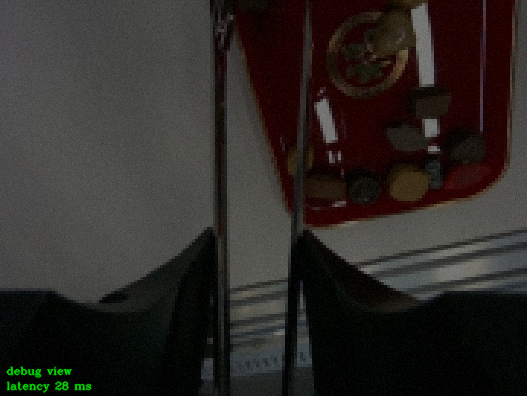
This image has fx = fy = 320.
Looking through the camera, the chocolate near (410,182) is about 24 centimetres away.
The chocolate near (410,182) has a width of 3 centimetres.
